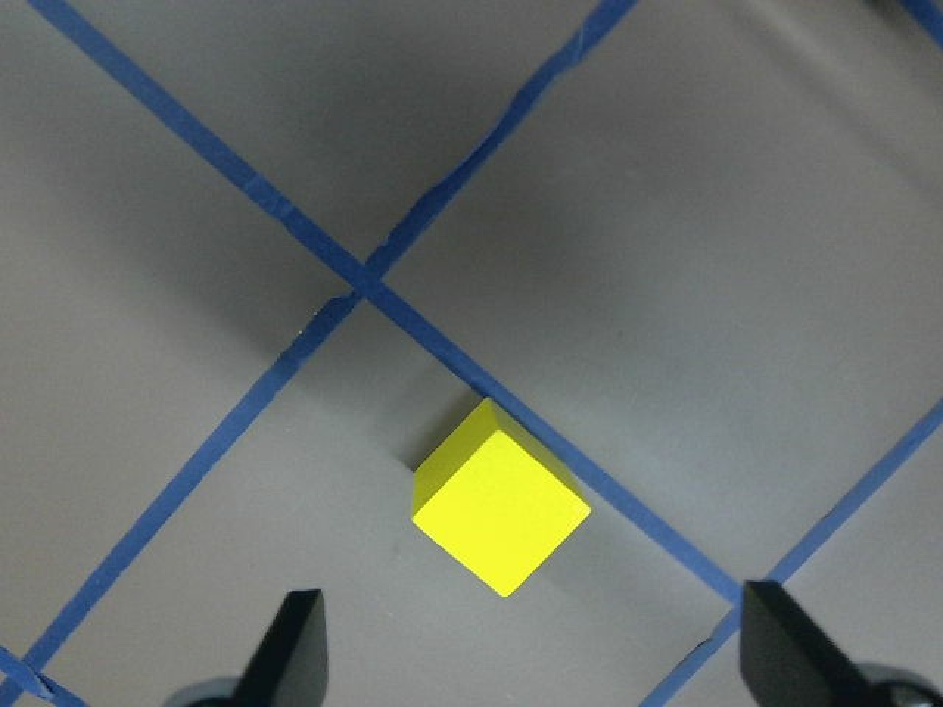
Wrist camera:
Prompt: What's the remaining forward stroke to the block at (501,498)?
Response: 9 centimeters

